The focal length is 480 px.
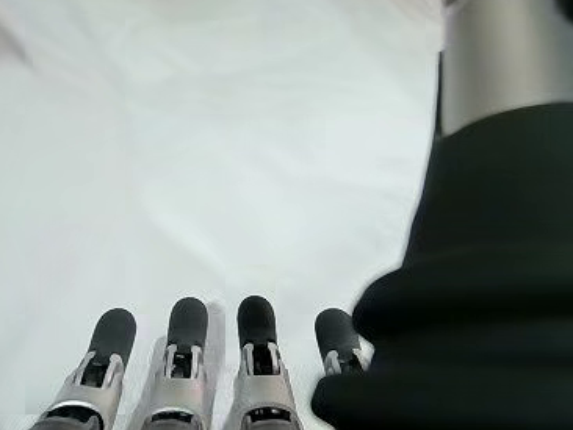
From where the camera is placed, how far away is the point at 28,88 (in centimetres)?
30.5

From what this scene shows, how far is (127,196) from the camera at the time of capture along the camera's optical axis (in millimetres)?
274

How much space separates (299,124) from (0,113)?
0.238 meters

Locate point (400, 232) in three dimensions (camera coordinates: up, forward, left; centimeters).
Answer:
(-1.2, 37.1, -8.2)

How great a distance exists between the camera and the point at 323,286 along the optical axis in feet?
0.963

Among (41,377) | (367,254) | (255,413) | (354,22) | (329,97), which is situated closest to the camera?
(255,413)

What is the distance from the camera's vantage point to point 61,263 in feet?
0.743

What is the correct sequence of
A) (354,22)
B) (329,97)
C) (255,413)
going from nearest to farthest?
(255,413) → (329,97) → (354,22)

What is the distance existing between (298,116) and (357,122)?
7.1 cm

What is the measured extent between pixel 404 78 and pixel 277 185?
35.6cm

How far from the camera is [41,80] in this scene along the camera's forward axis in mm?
315

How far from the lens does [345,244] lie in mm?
331

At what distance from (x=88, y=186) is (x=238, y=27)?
323 millimetres

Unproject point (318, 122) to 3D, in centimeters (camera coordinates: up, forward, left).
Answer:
(8.4, 44.0, -2.9)

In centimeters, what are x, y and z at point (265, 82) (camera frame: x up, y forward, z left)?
(12.6, 45.2, 2.0)

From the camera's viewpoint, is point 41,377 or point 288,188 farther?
point 288,188

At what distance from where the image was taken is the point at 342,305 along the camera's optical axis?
0.290 metres

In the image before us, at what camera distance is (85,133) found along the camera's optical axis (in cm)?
29.7

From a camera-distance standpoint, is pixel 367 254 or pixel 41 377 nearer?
pixel 41 377

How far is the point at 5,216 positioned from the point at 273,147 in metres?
0.205

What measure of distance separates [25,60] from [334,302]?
0.271 metres

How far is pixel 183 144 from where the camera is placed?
0.332 metres

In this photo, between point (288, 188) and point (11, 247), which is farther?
point (288, 188)
